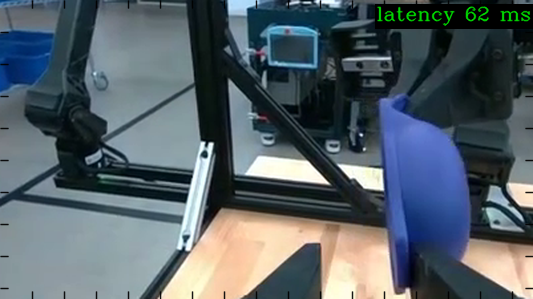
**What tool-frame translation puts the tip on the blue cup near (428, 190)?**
1.8 cm right, then 1.4 cm up, then 1.1 cm forward

